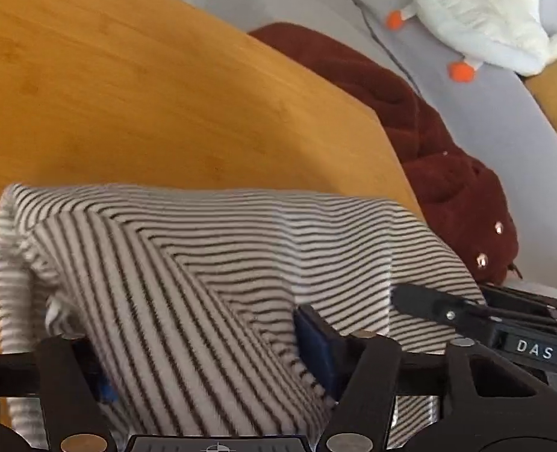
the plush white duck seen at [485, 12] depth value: 1090 mm
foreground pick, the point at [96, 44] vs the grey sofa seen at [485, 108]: The point at [96, 44]
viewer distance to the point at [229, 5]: 902 mm
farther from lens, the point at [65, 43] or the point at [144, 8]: The point at [144, 8]
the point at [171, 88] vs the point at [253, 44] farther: The point at [253, 44]
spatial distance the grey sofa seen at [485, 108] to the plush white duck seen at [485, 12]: 291 mm
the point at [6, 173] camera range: 167 mm
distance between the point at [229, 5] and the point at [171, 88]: 734 mm
